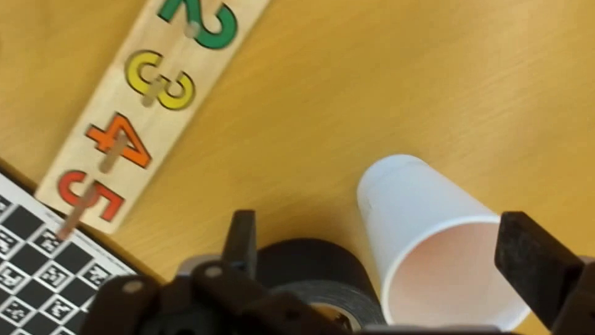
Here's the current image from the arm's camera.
Q1. Determine the distance from the spot at (322, 213) to the spot at (303, 132). (Unit: millimetres)
A1. ~66mm

Q2. The spot at (461, 300) is how far from the camera? (Unit: millimetres)
A2. ~272mm

Q3. Estimate the true distance between the spot at (572, 245) and the spot at (93, 39). (Unit: millimetres)
A3. ~391mm

Q4. Quick one: the spot at (41, 162) or the spot at (572, 245), which is farther out from the camera?
A4. the spot at (572, 245)

Q5. Report the depth difference of the spot at (303, 132) with respect to the spot at (93, 39). (Unit: millimetres)
A5. ~42mm

Q6. Is the spot at (322, 213) farther from the camera than the spot at (61, 191)? (yes/no)
A6. yes

Q7. Can you estimate how far the spot at (41, 162) is from the spot at (61, 191)? (Unit: millimetres)
A7. ~23mm

